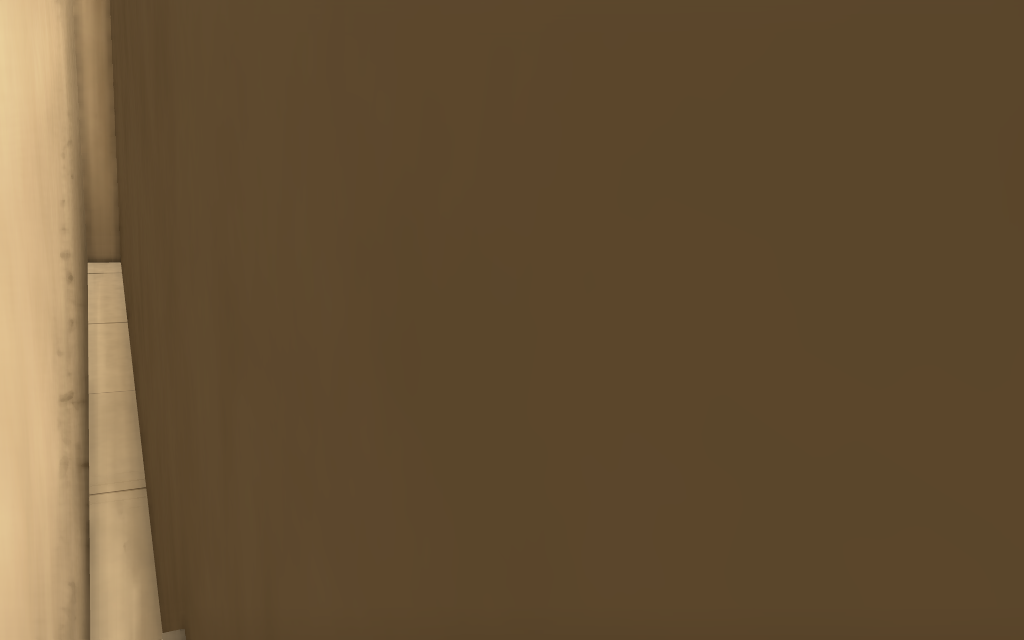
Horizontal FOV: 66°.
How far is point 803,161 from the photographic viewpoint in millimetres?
103

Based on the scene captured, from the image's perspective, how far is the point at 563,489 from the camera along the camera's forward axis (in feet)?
0.53

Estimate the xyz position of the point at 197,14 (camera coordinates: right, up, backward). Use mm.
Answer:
(-268, 260, -673)

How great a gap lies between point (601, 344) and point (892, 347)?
6.1cm

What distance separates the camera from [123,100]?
2417mm

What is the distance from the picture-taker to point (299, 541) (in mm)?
398

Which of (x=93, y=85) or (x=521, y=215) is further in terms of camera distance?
(x=93, y=85)

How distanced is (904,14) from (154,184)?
1360 millimetres

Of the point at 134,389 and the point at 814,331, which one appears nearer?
the point at 814,331

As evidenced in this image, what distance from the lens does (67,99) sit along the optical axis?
6.578 ft

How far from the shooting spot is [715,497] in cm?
12.1

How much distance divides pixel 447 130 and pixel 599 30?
7.2 centimetres

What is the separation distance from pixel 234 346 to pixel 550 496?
1.482ft

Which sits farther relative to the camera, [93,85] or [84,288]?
[93,85]

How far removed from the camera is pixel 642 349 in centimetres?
13.6

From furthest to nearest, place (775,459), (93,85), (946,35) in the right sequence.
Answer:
(93,85) → (775,459) → (946,35)

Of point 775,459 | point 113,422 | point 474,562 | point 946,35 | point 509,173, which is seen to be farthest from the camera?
point 113,422

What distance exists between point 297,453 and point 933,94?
0.35 meters

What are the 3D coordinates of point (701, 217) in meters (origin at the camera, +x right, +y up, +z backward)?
(0.029, 0.016, -0.121)

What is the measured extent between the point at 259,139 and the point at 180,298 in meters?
0.57

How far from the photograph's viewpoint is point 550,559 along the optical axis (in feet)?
0.55

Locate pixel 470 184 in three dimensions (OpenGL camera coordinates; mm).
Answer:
(-10, 34, -196)

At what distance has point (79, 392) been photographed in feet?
5.90
